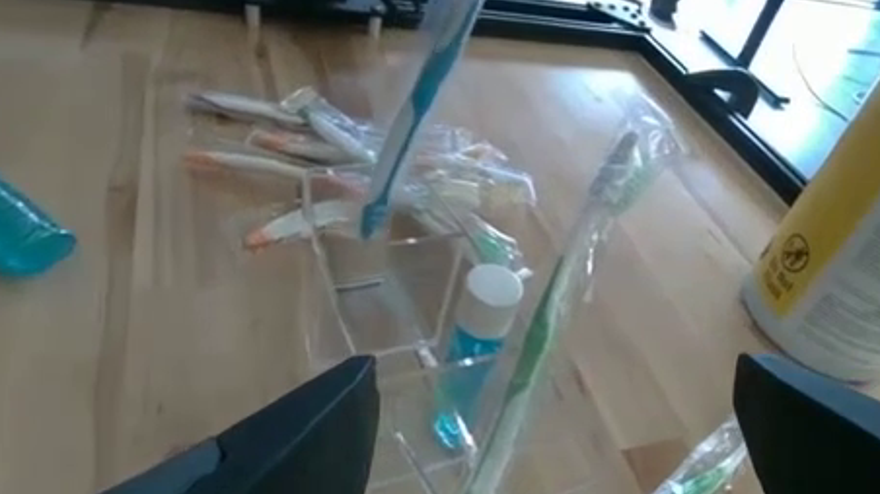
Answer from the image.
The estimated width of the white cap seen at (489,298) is 0.8 in.
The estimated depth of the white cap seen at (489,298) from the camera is 9.3 in.
